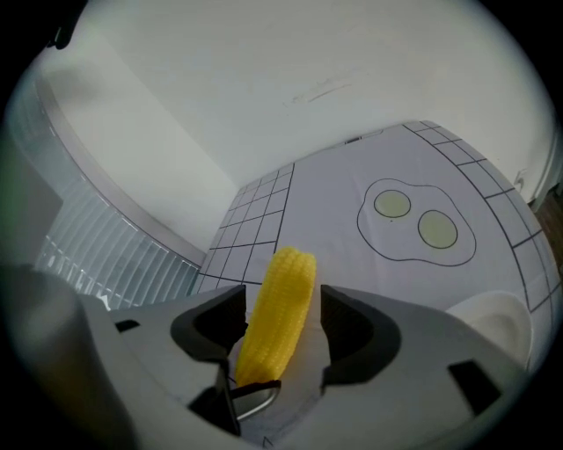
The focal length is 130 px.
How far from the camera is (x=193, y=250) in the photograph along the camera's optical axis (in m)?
0.289

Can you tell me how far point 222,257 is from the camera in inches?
10.48

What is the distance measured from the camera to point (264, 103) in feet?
0.811

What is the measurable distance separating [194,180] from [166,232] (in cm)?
16.5

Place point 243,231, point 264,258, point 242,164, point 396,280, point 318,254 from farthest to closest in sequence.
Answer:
point 242,164, point 243,231, point 264,258, point 318,254, point 396,280

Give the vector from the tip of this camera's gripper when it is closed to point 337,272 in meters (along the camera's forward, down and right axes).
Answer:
(0.023, 0.000, 0.065)

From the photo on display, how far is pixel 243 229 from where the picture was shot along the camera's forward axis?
281mm

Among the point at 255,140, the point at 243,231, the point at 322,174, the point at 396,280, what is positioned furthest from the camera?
the point at 255,140

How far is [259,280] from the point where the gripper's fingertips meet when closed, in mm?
80

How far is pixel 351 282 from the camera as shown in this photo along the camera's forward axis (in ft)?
0.378

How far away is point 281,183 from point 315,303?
0.861ft

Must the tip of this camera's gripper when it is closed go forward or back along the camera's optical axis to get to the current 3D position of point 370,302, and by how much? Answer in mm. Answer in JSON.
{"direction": "back", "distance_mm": 49}

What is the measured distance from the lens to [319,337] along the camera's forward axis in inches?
3.89

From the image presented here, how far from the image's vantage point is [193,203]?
314mm

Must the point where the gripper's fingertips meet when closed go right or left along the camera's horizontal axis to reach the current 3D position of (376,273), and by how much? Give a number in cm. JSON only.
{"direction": "right", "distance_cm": 9.6}

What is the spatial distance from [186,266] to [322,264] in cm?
33.3

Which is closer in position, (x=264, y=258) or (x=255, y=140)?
(x=264, y=258)

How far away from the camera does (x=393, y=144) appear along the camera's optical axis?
18.5cm

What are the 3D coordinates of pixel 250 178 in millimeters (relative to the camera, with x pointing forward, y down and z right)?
(425, -147, -107)

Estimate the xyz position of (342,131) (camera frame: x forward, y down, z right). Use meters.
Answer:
(0.263, -0.217, 0.143)

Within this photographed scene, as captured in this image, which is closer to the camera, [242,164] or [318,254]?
[318,254]

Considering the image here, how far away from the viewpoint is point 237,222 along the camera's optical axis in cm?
31.4

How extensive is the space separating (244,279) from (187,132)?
1.502ft

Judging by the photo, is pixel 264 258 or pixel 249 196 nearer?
pixel 264 258

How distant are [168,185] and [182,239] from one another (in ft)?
0.458

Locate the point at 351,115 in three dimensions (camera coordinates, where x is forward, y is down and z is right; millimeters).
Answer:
(231, -242, 155)

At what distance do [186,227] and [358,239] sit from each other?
354 millimetres
